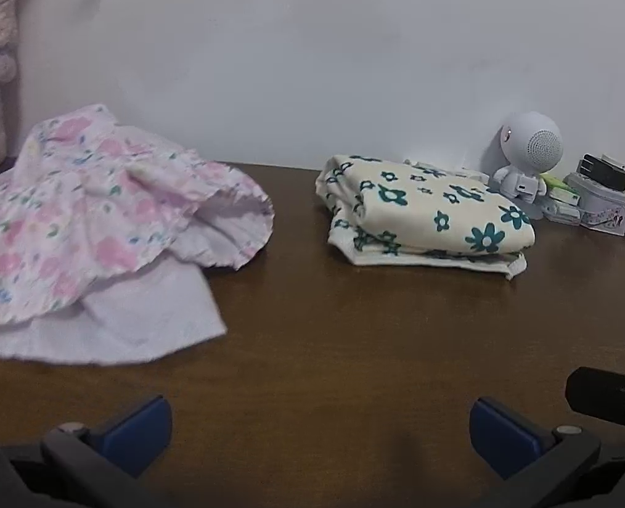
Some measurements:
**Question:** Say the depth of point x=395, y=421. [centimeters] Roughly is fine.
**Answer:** Roughly 20 centimeters

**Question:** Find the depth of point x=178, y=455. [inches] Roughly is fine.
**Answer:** Roughly 6 inches

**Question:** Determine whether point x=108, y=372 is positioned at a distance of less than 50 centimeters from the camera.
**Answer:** Yes

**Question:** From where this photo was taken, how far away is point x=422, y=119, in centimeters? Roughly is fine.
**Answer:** Roughly 55 centimeters

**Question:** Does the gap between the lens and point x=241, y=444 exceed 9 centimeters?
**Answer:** Yes

